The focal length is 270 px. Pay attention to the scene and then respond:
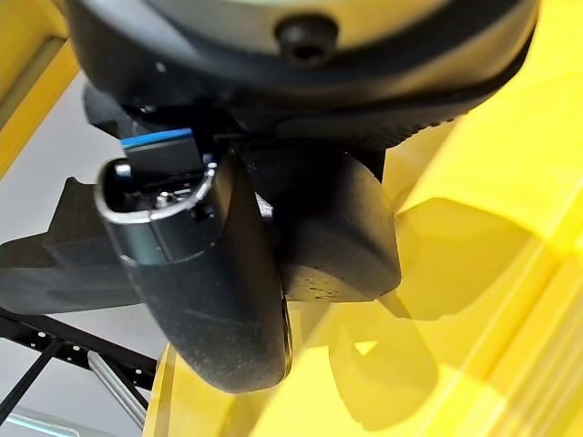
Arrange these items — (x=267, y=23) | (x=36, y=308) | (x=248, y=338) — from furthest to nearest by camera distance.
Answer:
1. (x=36, y=308)
2. (x=248, y=338)
3. (x=267, y=23)

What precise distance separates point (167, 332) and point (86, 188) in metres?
0.054

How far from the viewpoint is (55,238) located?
0.079m

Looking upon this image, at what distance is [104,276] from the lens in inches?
3.43

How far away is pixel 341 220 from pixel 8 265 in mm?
105

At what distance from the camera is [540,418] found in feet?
0.322

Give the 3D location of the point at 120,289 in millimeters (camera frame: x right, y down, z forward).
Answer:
(-57, 21, 92)

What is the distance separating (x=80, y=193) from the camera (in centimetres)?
8.7

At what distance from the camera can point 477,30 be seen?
0.138 feet

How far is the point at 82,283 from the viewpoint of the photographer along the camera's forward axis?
0.090 m

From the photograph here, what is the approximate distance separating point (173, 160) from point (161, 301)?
32 millimetres

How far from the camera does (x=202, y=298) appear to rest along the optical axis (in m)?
0.062

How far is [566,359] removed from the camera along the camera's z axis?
0.101 metres

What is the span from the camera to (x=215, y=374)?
0.082m

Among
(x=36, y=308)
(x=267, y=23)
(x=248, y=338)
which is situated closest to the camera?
(x=267, y=23)

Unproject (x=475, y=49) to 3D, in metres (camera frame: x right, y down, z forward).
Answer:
(0.030, -0.029, 0.045)

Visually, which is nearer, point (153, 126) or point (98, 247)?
point (153, 126)

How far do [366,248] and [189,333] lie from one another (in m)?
0.052

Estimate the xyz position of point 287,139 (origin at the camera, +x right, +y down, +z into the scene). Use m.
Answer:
(-0.001, -0.022, 0.067)

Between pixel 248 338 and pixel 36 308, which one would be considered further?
pixel 36 308

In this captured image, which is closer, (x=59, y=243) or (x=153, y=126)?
(x=153, y=126)

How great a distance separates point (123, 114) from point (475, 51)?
0.066 m

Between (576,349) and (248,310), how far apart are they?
126 millimetres
